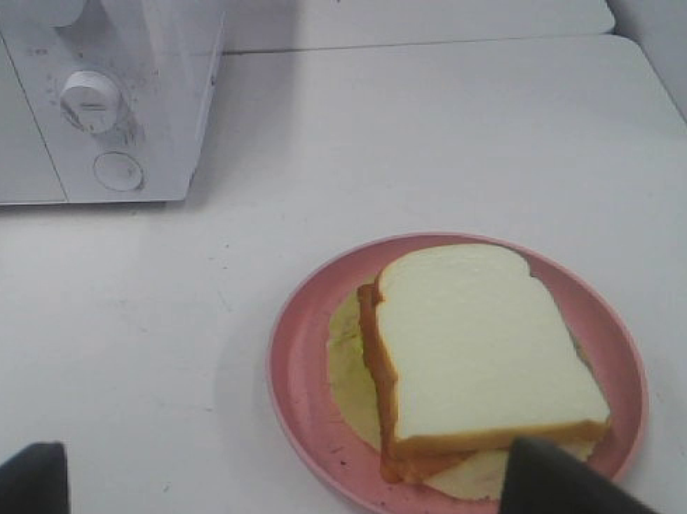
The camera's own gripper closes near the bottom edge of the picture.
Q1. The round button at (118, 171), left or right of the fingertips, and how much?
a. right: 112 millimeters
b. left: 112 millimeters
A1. b

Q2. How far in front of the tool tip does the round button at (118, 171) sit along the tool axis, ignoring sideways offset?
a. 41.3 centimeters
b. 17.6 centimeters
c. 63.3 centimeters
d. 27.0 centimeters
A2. a

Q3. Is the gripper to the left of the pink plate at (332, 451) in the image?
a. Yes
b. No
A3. a

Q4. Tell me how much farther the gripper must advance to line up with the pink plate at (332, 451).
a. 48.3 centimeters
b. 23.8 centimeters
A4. b

